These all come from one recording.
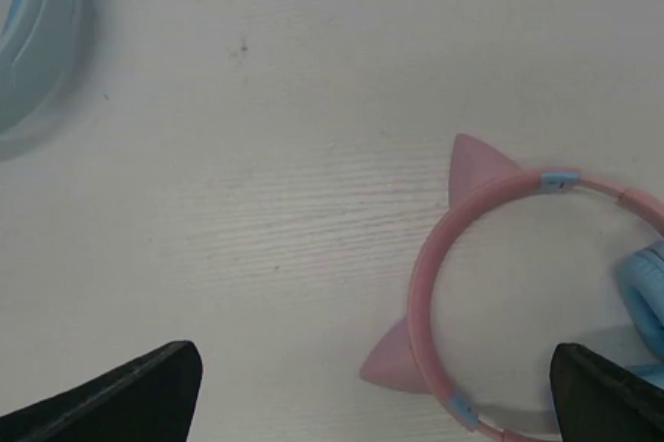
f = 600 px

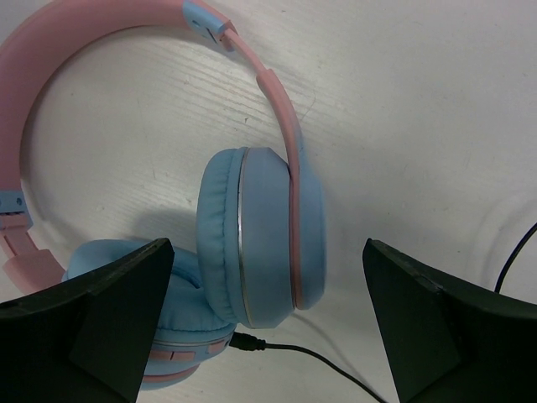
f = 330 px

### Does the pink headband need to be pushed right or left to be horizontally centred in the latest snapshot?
right

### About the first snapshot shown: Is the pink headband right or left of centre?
right

